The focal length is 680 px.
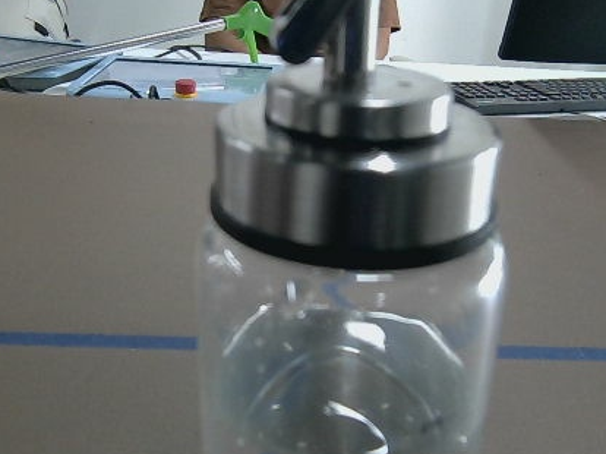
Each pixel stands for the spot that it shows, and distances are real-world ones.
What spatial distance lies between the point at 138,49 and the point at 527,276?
3.119ft

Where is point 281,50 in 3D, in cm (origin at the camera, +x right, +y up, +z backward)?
(-0.3, 2.9, -11.0)

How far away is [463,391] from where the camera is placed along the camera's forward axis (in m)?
0.13

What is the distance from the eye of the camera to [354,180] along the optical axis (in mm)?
101

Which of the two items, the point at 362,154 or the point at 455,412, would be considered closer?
the point at 362,154

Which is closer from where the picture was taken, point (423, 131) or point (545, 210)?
point (423, 131)

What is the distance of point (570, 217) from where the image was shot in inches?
19.24

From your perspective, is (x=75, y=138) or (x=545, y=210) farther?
(x=75, y=138)

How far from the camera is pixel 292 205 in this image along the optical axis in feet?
0.34

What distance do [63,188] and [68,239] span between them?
0.08 m

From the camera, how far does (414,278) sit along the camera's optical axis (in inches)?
4.45

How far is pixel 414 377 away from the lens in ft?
0.38

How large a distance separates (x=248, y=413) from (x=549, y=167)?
0.51 meters

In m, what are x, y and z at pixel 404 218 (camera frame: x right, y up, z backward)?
(0.016, 0.001, -0.103)

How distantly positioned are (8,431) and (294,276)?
216mm

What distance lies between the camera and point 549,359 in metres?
0.34

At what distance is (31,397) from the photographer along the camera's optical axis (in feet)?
0.96

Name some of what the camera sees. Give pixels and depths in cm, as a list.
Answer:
- bottle [353,350]: 11.2 cm
